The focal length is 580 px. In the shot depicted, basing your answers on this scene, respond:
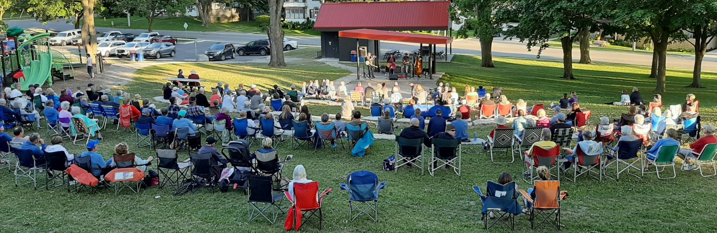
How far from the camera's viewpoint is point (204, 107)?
56.9ft

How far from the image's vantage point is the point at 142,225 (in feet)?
28.8

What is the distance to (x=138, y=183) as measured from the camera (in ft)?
34.2

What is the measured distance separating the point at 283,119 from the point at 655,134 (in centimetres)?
864

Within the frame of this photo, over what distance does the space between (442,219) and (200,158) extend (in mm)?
4216

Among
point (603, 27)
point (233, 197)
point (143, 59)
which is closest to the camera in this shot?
point (233, 197)

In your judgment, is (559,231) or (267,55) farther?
(267,55)

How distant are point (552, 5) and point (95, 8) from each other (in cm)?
4163

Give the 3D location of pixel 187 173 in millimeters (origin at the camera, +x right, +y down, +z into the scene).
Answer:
(-3385, 1131, 11531)

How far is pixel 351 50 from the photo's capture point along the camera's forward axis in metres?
38.4

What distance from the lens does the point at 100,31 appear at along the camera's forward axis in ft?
190

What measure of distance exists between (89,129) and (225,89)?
5.99 meters

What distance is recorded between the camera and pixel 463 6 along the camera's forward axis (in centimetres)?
3042

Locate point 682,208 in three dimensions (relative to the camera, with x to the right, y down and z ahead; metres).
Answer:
(5.27, 1.50, 9.50)

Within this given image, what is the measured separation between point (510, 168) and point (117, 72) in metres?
22.2

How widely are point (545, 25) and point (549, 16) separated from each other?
102 centimetres

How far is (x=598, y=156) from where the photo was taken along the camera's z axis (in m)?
11.0

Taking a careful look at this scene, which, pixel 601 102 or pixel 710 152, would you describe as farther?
pixel 601 102

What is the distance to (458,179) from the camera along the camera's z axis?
11.3 meters

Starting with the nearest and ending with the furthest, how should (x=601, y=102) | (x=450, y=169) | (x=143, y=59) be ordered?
(x=450, y=169), (x=601, y=102), (x=143, y=59)

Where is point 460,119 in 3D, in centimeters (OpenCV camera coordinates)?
(222, 7, 1273)

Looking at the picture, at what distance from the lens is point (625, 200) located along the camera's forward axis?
391 inches

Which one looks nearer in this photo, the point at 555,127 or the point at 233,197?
the point at 233,197
